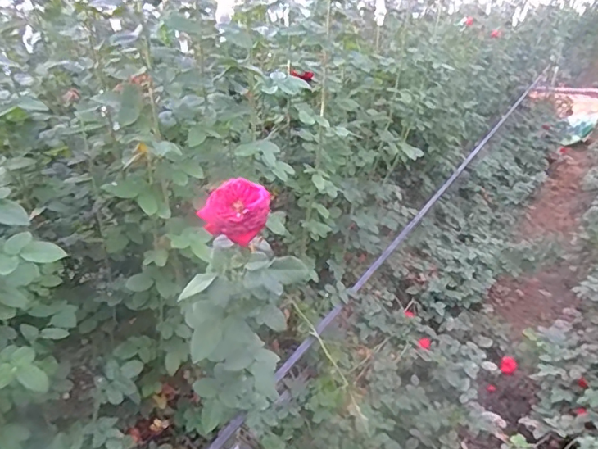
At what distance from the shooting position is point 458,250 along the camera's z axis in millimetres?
2331

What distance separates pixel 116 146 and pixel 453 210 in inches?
78.16

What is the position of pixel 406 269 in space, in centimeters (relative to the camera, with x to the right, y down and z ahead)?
(46.1, 19.1, 218.1)

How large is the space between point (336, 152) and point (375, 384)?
2.444 ft

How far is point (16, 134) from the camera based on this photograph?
42.62 inches

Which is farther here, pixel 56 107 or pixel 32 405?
pixel 56 107

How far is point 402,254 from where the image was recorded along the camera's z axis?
225.3cm

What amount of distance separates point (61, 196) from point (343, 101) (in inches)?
34.19

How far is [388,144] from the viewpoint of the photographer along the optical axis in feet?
5.49

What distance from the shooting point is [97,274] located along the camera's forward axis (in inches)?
46.08

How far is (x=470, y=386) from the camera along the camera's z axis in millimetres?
1539

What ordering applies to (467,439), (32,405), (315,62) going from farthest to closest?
(467,439) → (315,62) → (32,405)

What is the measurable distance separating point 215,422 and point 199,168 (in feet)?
1.68

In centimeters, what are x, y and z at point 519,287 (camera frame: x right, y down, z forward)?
(118.3, 33.6, 272.9)

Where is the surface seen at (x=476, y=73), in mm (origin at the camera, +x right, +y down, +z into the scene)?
(834, -711, 2396)

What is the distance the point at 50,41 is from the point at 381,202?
1310 mm

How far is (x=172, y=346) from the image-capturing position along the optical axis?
1.12 metres

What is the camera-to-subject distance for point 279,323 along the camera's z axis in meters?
0.80

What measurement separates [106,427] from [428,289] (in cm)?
145.7

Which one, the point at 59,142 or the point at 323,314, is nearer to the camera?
the point at 59,142

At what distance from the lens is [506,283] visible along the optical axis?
275.9 centimetres

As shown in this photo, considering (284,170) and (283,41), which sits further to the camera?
(283,41)

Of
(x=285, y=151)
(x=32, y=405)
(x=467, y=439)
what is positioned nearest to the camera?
(x=32, y=405)
